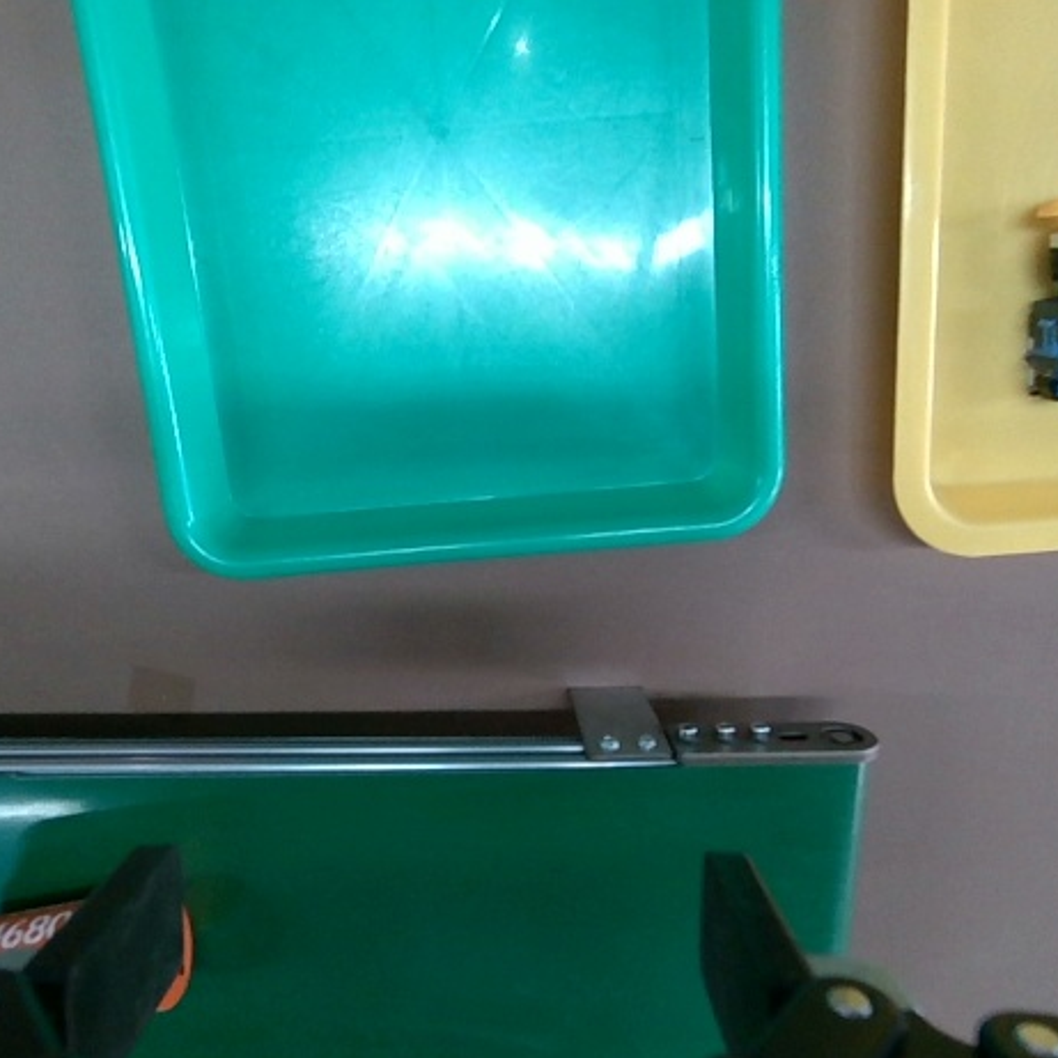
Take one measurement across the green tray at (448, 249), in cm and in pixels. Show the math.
Actual size ≈ 25.0 cm
Edge pixels: (126, 288), (778, 283)
Size in pixels = √((778 - 126)² + (288 - 283)²) = 652 px
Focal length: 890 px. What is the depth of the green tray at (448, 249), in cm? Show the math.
Depth = focal length × actual size / size in pixels = 890 × 25.0 / 652 = 34.1 cm
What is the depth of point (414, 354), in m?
0.367
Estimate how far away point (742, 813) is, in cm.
35.1
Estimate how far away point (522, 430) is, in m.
0.376
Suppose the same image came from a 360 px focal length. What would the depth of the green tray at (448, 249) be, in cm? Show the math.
Depth = focal length × actual size / size in pixels = 360 × 25.0 / 652 = 13.8 cm
